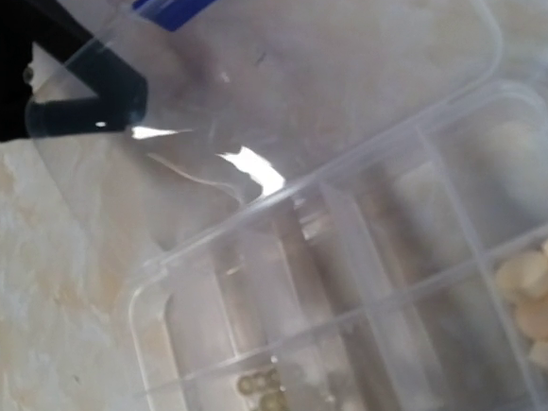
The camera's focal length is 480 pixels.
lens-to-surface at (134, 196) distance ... 173 millimeters
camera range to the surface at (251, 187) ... 146 millimeters
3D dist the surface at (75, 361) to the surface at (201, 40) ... 132 millimeters
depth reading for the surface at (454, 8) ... 122 millimeters
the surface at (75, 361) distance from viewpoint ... 175 millimeters
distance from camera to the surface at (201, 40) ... 171 millimeters
